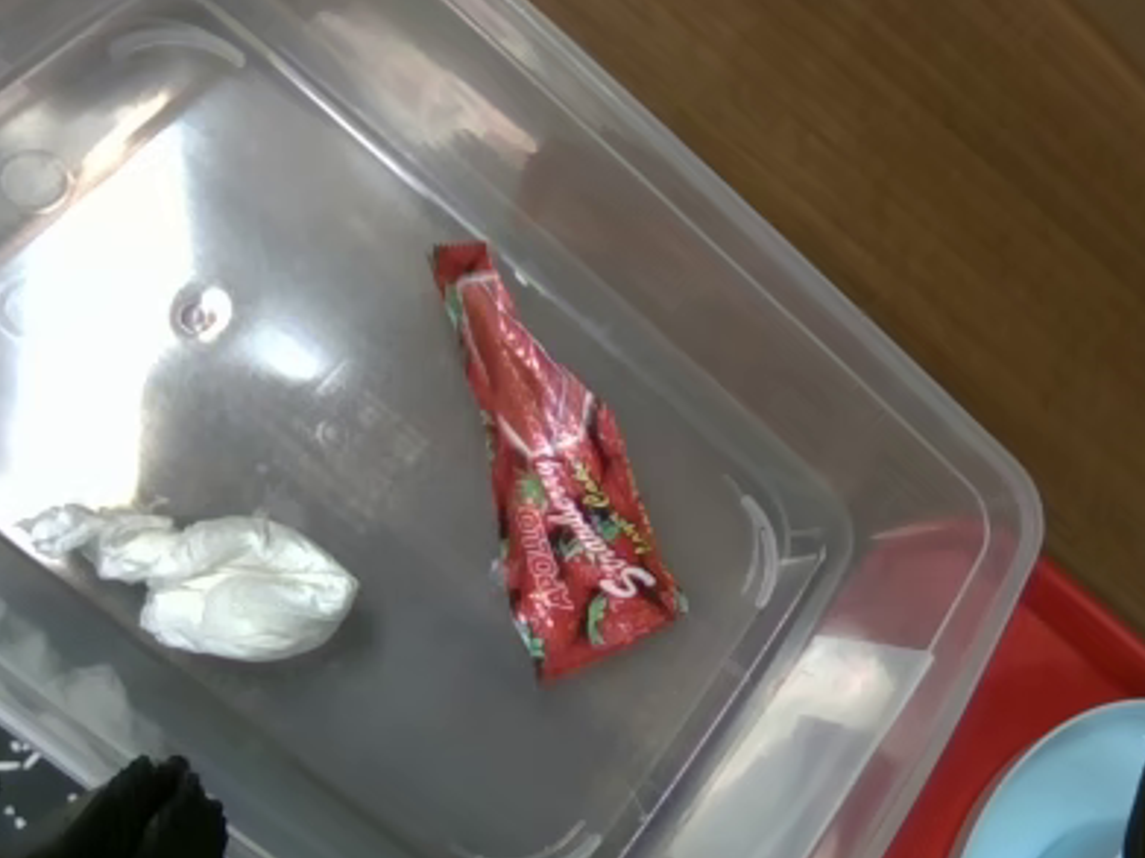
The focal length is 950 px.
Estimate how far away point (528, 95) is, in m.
0.245
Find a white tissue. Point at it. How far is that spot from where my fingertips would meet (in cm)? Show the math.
Where the fingertips would meet: pixel (667, 808), depth ~ 9.5 cm
White tissue: pixel (247, 590), depth ~ 24.7 cm
Ahead = object depth - fingertip depth = 24.7 - 9.5 = 15.2 cm
Right of the fingertips ~ -11.1 cm
Down from the fingertips ~ -0.3 cm
Straight-line distance = sqrt(ahead**2 + right**2 + down**2) = sqrt(15.2**2 + (-11.1)**2 + (-0.3)**2) = 18.8 cm
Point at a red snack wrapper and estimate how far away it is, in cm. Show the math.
Location: (592, 584)
Opposite edges: (460, 243), (614, 651)
Span in pixels = sqrt((614 - 460)**2 + (651 - 243)**2) = 436 px
True span ~ 13.6 cm
Distance = focal length * true span / span in pixels = 950 * 13.6 / 436 = 29.6 cm
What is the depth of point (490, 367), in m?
0.289
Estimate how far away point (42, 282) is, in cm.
27.3
